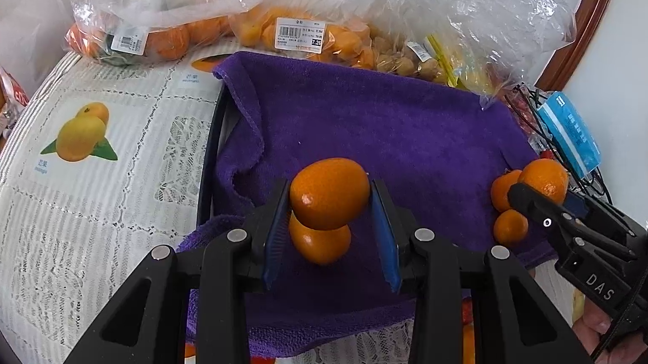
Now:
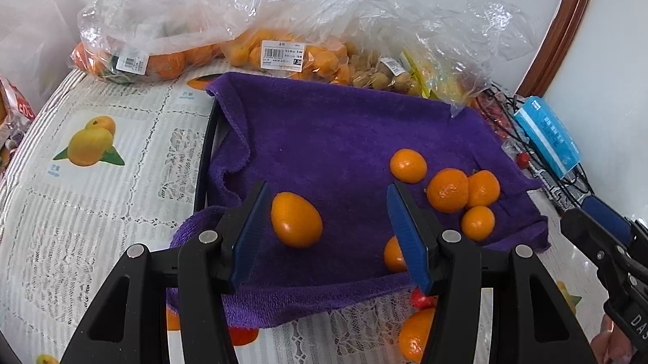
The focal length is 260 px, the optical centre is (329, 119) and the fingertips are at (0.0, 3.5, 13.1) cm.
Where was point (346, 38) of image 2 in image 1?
[370, 19]
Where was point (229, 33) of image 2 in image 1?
[242, 5]
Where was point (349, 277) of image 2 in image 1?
[381, 298]
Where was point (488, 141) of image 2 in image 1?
[516, 136]
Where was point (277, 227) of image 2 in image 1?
[296, 240]
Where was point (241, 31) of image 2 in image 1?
[255, 3]
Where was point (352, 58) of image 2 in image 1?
[375, 41]
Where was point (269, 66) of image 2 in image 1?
[284, 46]
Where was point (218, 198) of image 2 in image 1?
[226, 203]
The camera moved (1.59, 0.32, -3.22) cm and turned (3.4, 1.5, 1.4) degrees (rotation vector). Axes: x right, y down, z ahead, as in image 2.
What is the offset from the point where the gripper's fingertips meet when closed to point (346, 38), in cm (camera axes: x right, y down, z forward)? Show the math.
Same point in image 1: (370, 19)
Lens distortion: too large to triangulate
Estimated depth: about 31.7 cm
Right of the camera: about 2.2 cm
Down from the camera: about -10.3 cm
From the fingertips = (right, down, depth) - fingertips = (2.2, -10.3, 31.7) - (0.0, 3.5, 13.1) = (2.2, -13.8, 18.6) cm
Between the fingers? no
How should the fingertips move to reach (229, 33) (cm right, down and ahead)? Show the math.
Same point in image 1: (242, 5)
Lens distortion: too large to triangulate
Estimated depth: about 18.8 cm
Right of the camera: about -7.9 cm
Down from the camera: about -6.9 cm
From the fingertips = (right, down, depth) - fingertips = (-7.9, -6.9, 18.8) - (0.0, 3.5, 13.1) = (-7.9, -10.4, 5.7) cm
Between the fingers? no
